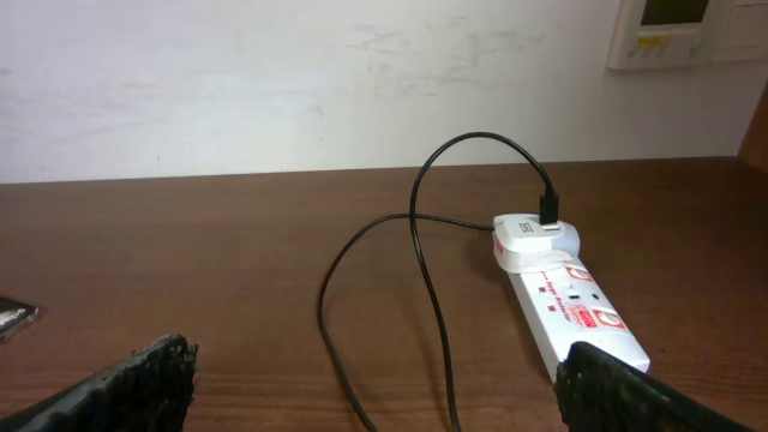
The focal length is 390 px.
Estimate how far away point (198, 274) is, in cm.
40.8
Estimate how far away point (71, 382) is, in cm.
29.5
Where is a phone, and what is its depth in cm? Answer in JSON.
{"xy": [17, 312], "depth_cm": 35.4}
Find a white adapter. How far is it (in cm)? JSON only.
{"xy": [571, 316], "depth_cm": 29.7}
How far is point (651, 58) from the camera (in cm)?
53.7
